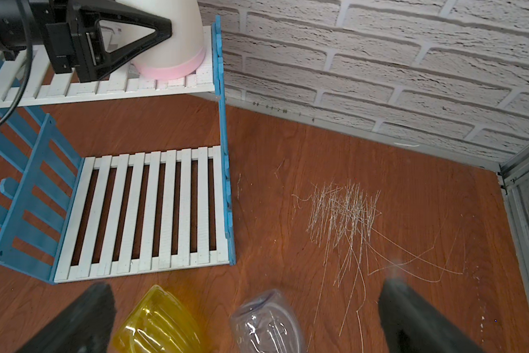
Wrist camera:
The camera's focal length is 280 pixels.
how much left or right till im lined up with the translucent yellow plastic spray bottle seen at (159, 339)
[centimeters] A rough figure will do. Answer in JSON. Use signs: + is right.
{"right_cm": -11}
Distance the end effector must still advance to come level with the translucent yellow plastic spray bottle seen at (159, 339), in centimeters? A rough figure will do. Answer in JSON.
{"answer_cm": 15}
